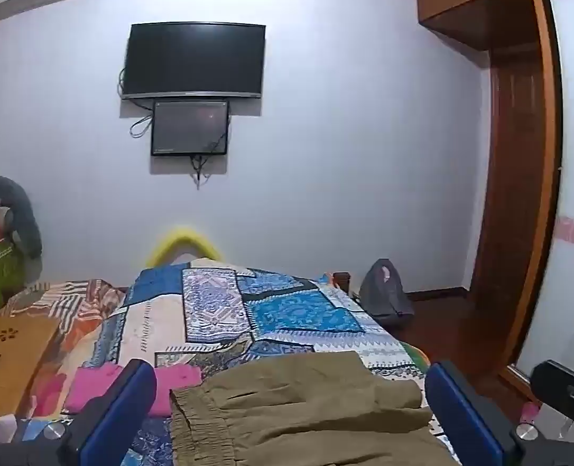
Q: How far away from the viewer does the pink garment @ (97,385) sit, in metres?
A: 0.49m.
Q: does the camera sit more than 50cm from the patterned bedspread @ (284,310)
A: Yes.
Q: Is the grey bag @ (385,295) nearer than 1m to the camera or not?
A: No.
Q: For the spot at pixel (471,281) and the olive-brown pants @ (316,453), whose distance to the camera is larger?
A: The spot at pixel (471,281).
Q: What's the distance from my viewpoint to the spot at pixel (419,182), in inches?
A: 83in.
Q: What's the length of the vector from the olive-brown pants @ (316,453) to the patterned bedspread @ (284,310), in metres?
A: 0.53m.
